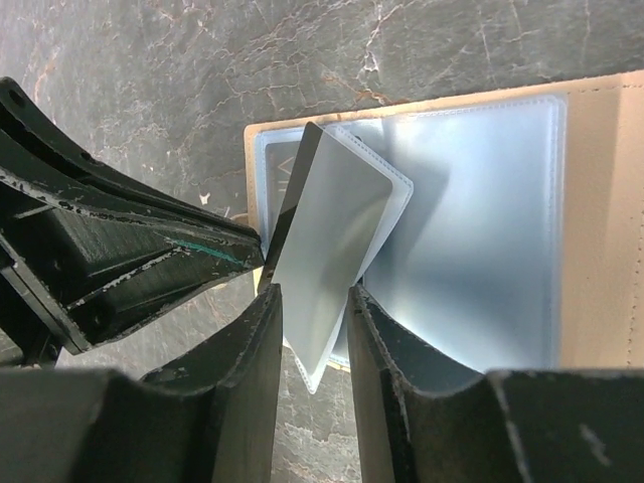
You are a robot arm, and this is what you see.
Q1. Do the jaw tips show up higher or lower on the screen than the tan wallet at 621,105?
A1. lower

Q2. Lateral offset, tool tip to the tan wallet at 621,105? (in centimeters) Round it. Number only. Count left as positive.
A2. -8

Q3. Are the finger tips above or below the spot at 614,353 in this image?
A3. above

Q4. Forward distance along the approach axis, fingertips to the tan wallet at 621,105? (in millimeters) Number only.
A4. 13

